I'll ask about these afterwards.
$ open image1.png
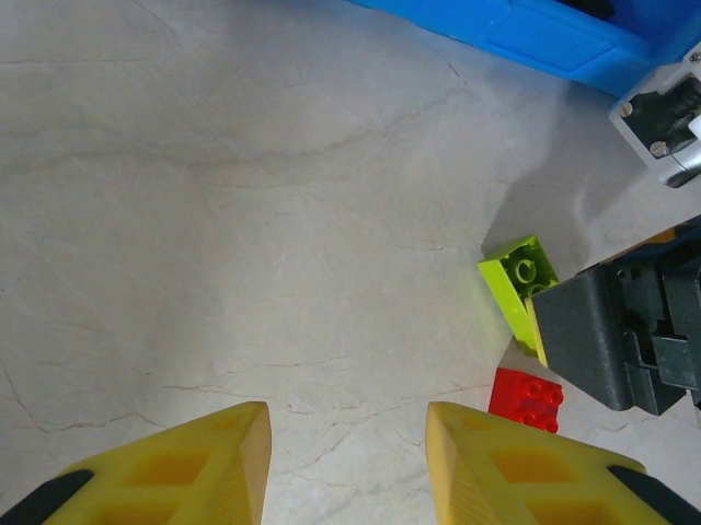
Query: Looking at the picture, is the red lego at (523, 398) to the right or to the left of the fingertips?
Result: Right.
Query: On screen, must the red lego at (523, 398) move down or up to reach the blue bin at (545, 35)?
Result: Up.
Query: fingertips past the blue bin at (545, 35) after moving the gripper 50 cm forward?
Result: Yep.
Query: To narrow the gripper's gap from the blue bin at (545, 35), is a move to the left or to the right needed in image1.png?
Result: Right.
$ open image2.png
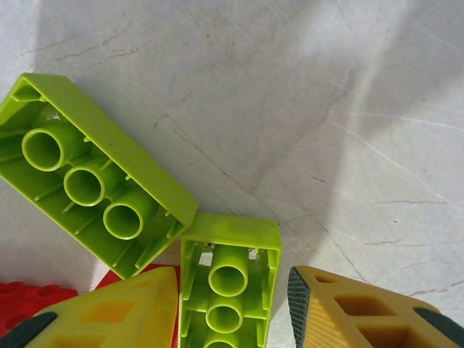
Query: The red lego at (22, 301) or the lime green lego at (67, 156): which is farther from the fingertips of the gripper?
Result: The red lego.
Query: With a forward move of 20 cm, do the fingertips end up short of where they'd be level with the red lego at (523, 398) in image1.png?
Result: Nope.
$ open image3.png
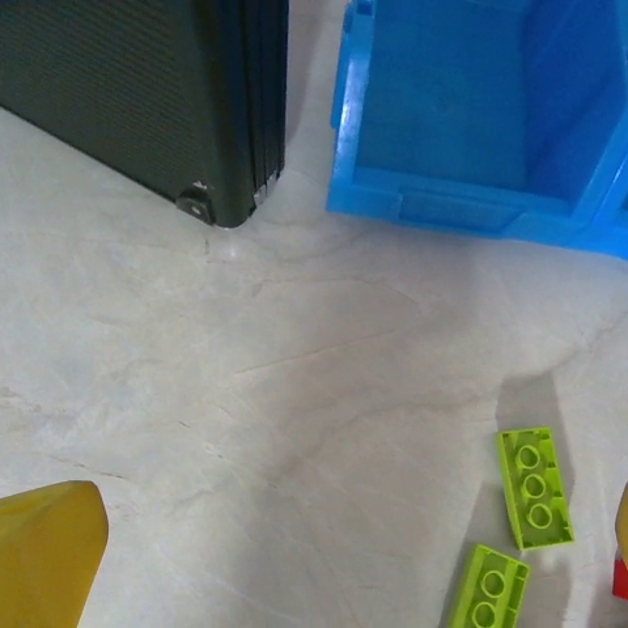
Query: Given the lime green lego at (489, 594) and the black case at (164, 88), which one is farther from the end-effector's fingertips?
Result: The lime green lego.
